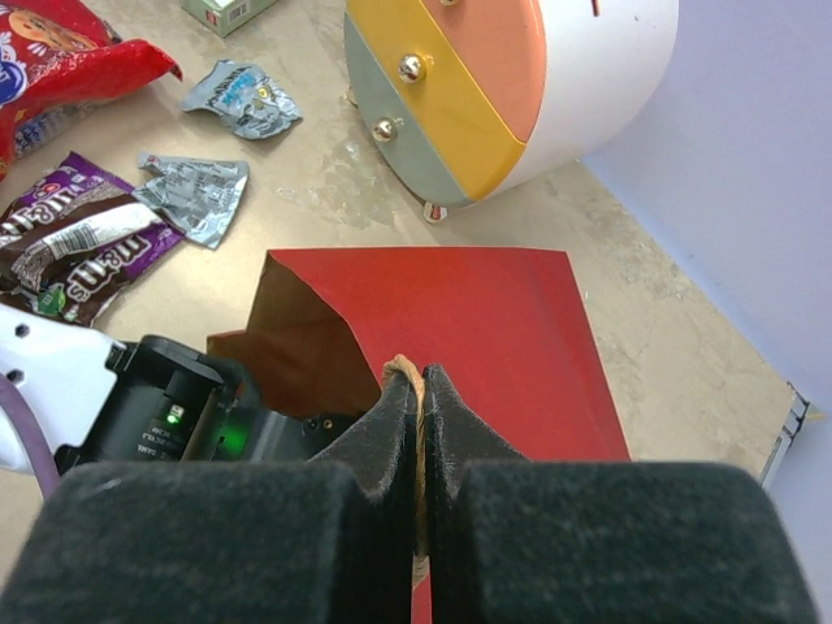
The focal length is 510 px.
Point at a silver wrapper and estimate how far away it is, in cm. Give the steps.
Position in the image: (198, 194)
Edges: (182, 231), (195, 158)
Size in the image = sqrt((195 - 182)^2 + (231 - 158)^2) = 74 px
True size: about 6.4 cm
Depth = focal length * true size / size in the image = 510 * 6.4 / 74 = 44.1 cm
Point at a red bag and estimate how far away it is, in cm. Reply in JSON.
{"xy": [61, 57], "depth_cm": 36.5}
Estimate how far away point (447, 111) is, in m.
0.404
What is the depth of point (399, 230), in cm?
51.3
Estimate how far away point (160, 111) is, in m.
0.467
